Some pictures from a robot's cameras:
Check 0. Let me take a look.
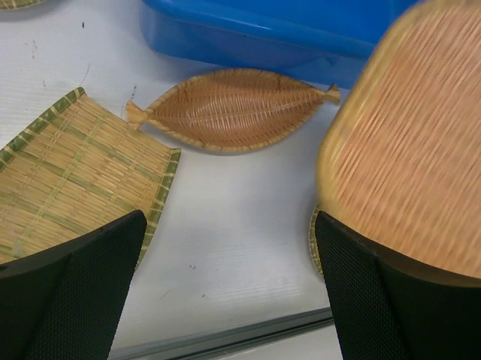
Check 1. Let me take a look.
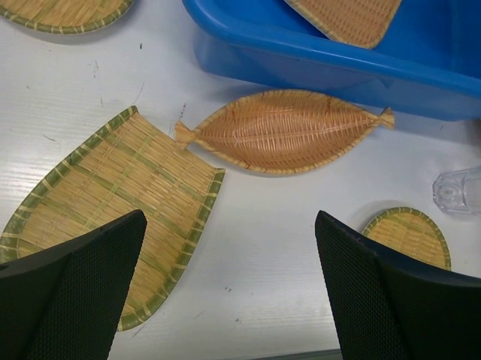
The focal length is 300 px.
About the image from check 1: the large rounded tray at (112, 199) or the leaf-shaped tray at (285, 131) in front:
large rounded tray
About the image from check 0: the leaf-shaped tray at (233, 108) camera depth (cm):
40
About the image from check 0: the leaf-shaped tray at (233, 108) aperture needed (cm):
11
